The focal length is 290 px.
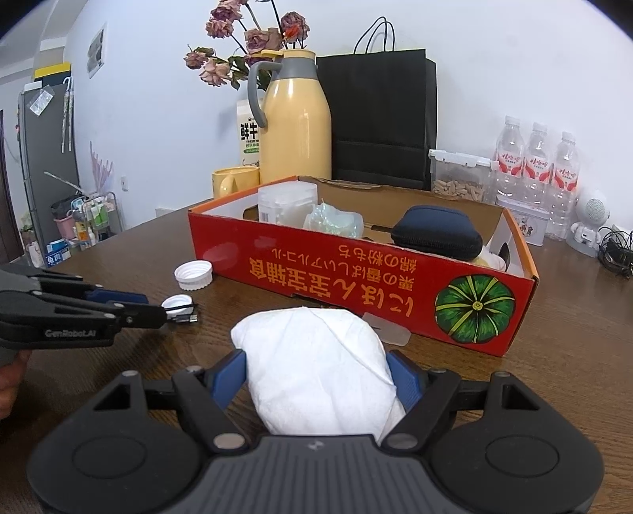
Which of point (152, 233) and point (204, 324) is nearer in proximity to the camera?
point (204, 324)

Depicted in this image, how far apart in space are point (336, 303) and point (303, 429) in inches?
5.86

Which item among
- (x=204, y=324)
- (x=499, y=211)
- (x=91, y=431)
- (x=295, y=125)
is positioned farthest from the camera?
(x=295, y=125)

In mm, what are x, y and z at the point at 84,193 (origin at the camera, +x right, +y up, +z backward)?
(-1979, 784, -1817)

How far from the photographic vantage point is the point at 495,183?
18.45 inches

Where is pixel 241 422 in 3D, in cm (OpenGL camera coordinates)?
(-4.5, -8.0, -15.6)

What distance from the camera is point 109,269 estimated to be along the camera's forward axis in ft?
1.10

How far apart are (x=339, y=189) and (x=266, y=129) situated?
0.600 ft

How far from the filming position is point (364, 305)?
23.4 centimetres

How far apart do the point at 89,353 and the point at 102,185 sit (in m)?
2.03

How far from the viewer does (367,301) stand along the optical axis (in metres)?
0.23

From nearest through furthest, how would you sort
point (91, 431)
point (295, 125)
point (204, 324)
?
1. point (91, 431)
2. point (204, 324)
3. point (295, 125)

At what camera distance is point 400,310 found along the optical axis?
21.9 centimetres

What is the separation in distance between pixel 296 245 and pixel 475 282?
0.14 m

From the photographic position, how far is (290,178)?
43.9 centimetres

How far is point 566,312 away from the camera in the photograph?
240mm

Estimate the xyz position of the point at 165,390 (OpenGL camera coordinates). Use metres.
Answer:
(-0.049, -0.034, -0.081)

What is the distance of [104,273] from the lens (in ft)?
1.08

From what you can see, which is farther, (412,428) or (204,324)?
(204,324)

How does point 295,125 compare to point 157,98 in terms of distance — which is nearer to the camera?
point 295,125

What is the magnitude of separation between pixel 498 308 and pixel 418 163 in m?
0.40

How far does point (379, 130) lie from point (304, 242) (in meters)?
0.41

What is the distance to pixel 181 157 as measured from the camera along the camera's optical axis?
1.01 meters
